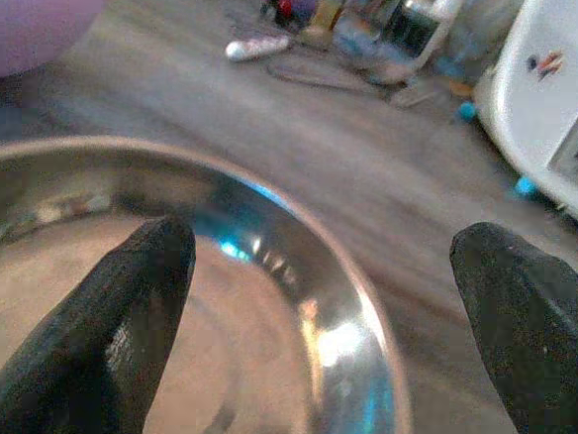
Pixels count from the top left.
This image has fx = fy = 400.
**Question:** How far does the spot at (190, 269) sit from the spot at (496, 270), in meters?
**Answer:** 0.068 meters

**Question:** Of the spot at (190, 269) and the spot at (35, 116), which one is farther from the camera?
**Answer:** the spot at (35, 116)

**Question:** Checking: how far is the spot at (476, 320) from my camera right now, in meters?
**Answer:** 0.089 meters

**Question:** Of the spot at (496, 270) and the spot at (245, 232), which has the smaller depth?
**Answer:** the spot at (496, 270)

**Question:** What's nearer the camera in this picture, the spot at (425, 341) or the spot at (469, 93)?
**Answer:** the spot at (425, 341)

